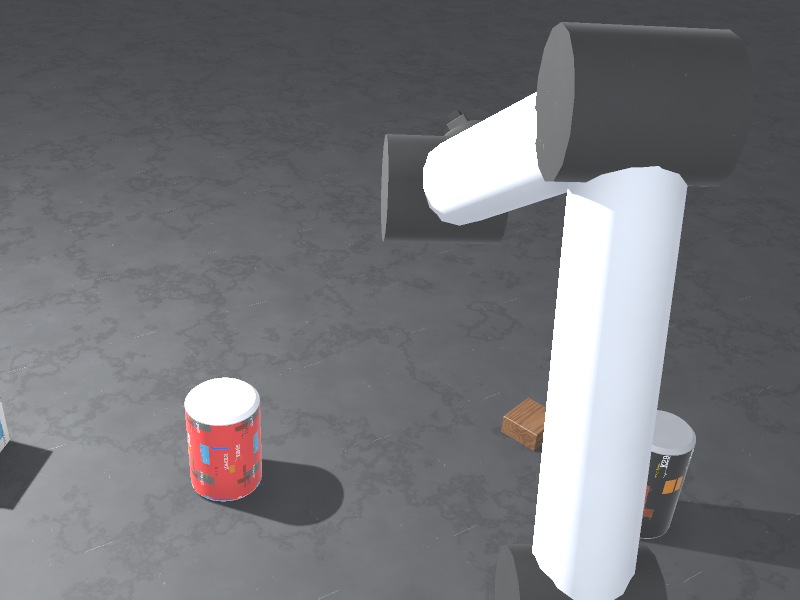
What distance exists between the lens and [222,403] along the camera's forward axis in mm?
881

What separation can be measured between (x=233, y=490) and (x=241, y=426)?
0.269 feet

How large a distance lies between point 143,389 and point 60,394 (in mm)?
94

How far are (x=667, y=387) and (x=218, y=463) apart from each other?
0.579 meters

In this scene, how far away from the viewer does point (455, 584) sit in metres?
0.848

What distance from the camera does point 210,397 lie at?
0.888 meters

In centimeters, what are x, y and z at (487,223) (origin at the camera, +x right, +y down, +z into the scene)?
(7.1, -6.2, 72.1)

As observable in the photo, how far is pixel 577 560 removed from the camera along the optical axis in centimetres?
56.6

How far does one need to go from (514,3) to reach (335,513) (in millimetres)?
2206

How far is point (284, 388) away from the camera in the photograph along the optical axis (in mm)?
1083

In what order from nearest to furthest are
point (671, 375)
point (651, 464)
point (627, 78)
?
1. point (627, 78)
2. point (651, 464)
3. point (671, 375)

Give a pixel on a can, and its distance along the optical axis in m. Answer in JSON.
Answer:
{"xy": [224, 438], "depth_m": 0.870}

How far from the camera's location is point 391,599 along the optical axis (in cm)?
82.9

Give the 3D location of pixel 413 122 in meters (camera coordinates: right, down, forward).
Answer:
(0.028, -0.370, 1.855)

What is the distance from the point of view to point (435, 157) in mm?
691

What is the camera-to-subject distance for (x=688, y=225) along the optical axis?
1.527 metres

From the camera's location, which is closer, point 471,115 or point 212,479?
point 212,479

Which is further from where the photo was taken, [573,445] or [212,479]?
[212,479]
